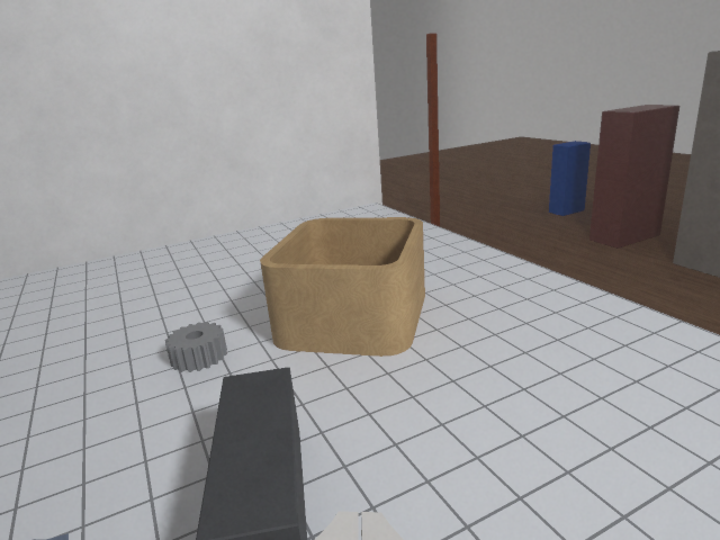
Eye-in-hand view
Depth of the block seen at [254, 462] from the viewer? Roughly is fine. 9 inches
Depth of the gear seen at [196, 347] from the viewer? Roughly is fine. 15 inches
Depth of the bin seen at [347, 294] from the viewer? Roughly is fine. 15 inches
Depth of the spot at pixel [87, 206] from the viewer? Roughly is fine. 26 inches
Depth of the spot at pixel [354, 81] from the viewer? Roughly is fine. 30 inches
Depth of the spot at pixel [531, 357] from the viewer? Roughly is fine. 15 inches
